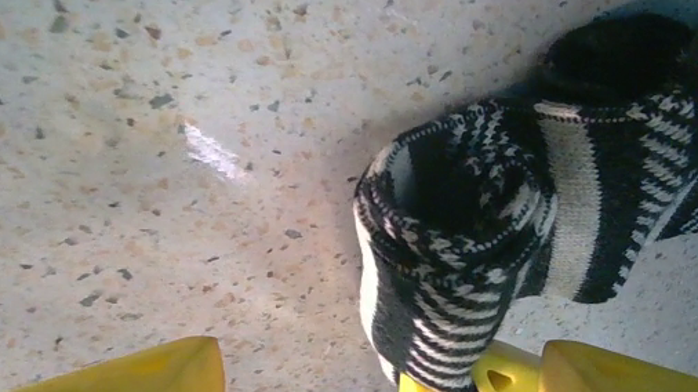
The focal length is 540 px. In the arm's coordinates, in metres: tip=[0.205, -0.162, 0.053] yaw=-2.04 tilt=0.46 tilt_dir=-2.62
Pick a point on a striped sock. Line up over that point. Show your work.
Striped sock: pixel (483, 233)
Going straight down, the gripper lands at: (305, 200)
Gap right in the image ≈ 0.025 m
Gap up in the image ≈ 0.013 m (measured in the arm's xy plane; from this camera angle, the point appears below the landing spot)
Image right, in the arm's axes = (cos(yaw), sin(yaw)) = (cos(-2.04), sin(-2.04)) = (-0.452, -0.892)
Image up, in the arm's axes = (-sin(yaw), cos(yaw)) = (0.892, -0.452)
Move = gap right × image right + gap up × image up = 0.025 × (-0.452, -0.892) + 0.013 × (0.892, -0.452) = (0.000, -0.028) m
Goal = tip + move = (0.205, -0.162) + (0.000, -0.028) = (0.205, -0.190) m
Length of the move = √(0.000² + (-0.028)²) = 0.028 m
Lined up to begin with (within 0.02 m)? 0.028 ≥ 0.02, so no
